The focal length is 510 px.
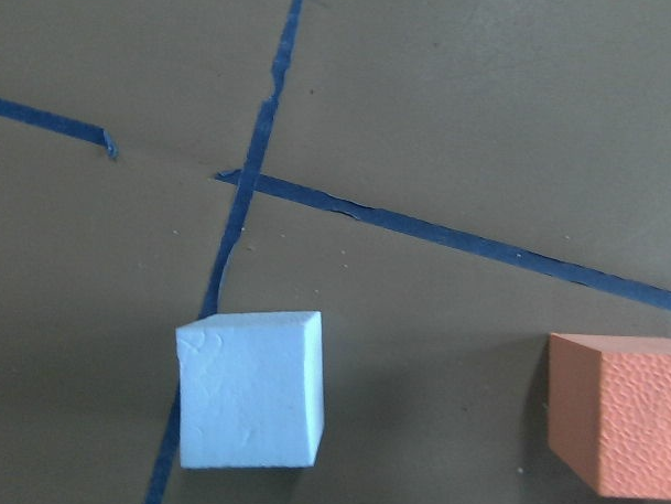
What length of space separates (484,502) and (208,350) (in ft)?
0.558

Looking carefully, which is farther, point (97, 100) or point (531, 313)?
point (97, 100)

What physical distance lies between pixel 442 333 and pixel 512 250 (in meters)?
0.059

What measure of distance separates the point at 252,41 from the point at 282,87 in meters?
0.032

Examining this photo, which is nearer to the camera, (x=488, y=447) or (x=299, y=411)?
(x=299, y=411)

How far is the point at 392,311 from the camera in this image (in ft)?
0.920

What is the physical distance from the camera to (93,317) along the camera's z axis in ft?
0.964

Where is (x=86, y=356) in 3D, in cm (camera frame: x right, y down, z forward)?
(-14.3, 6.0, 29.3)

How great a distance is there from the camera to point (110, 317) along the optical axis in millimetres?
293

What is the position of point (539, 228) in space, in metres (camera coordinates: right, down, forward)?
(0.111, -0.013, 0.275)

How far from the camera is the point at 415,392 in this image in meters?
0.278

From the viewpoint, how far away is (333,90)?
11.29 inches

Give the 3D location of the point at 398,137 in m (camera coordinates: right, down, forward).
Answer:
(0.035, -0.064, 0.283)

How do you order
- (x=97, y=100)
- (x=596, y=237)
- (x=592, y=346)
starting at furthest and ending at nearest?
1. (x=97, y=100)
2. (x=596, y=237)
3. (x=592, y=346)

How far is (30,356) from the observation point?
296mm

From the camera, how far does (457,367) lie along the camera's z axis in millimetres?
277

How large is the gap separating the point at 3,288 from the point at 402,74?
10.26 inches

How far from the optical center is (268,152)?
28.9cm

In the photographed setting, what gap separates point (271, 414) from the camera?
0.227m

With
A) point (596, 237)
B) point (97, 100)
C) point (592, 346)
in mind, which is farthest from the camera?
point (97, 100)

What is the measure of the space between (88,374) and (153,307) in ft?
0.178

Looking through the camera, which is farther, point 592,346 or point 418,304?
point 418,304

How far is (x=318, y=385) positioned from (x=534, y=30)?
225 millimetres
